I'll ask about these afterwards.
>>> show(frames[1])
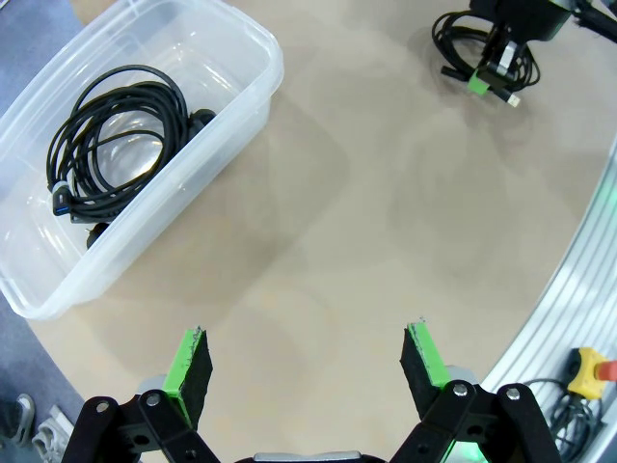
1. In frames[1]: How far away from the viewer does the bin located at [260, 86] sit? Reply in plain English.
The estimated depth of the bin located at [260, 86] from the camera is 257 mm.
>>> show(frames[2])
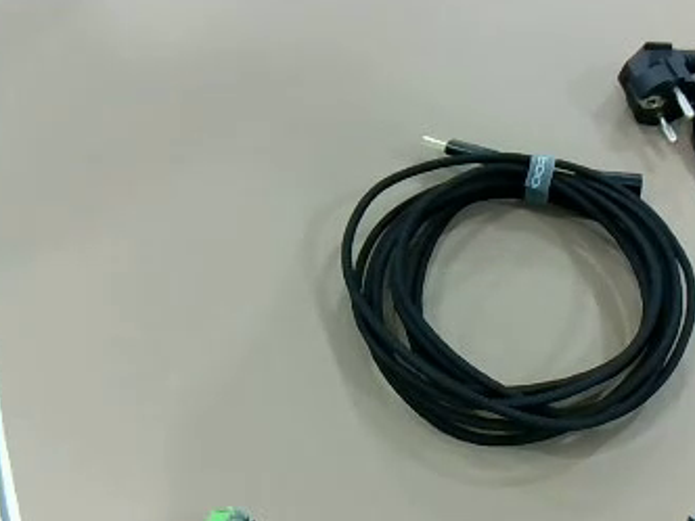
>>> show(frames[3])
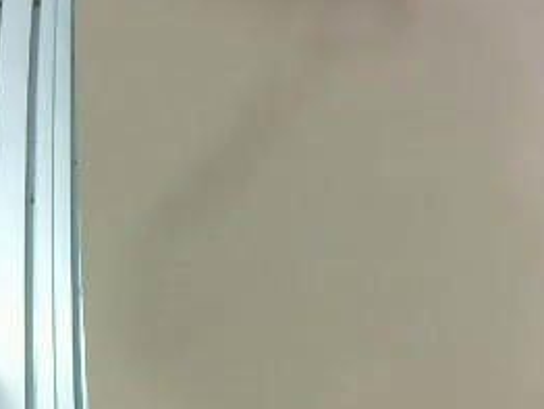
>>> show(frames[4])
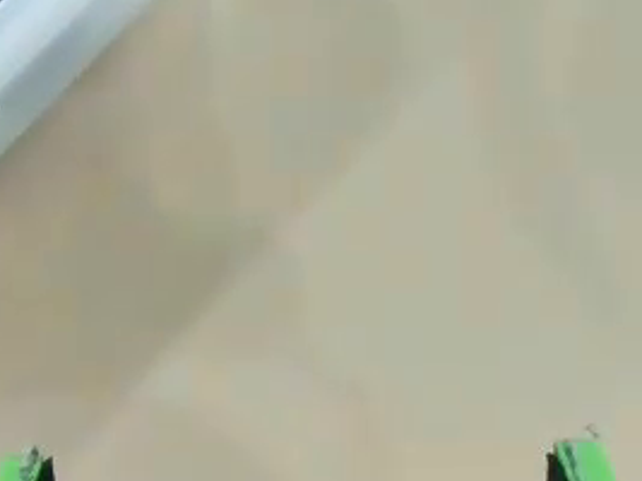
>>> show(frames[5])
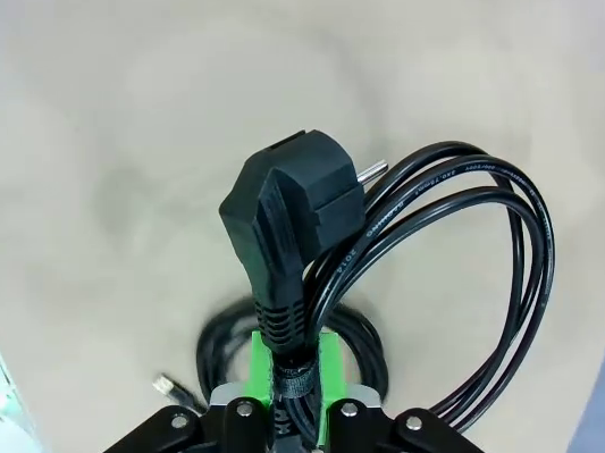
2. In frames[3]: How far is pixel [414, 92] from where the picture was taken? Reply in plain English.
The camera sees pixel [414, 92] at a depth of 373 mm.
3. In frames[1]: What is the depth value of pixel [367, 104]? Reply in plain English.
In camera coordinates, pixel [367, 104] has a depth of 380 mm.
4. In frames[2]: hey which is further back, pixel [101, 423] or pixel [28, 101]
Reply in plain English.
For pixel [101, 423] versus pixel [28, 101], the deeper object is pixel [28, 101].
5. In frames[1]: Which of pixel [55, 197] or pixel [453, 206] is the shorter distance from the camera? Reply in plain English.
Weighing pixel [55, 197] against pixel [453, 206] for camera distance, the nearer is pixel [55, 197].
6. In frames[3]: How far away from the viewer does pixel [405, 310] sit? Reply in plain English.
The estimated depth of pixel [405, 310] from the camera is 325 mm.
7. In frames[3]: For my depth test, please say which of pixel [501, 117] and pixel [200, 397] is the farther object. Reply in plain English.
Comparing how far pixel [501, 117] and pixel [200, 397] are from the camera, the farther is pixel [501, 117].
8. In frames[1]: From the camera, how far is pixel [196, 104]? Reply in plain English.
Along the camera's viewing axis, pixel [196, 104] is 364 mm out.
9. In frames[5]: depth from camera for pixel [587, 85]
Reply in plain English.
The depth of pixel [587, 85] is 252 mm.
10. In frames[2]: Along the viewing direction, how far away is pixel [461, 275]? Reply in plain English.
The depth at pixel [461, 275] is 322 mm.
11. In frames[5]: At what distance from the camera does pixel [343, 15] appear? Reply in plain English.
Pixel [343, 15] appears at a camera distance of 231 mm.
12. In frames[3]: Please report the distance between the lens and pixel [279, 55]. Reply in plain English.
From the lens, pixel [279, 55] is about 371 mm away.
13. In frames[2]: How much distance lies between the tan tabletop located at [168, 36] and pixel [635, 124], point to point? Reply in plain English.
distance from the tan tabletop located at [168, 36] to pixel [635, 124] is roughly 265 mm
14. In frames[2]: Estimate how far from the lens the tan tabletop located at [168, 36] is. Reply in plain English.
The camera sees the tan tabletop located at [168, 36] at a depth of 422 mm.
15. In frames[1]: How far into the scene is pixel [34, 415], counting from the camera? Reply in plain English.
Pixel [34, 415] is at a depth of 1095 mm.
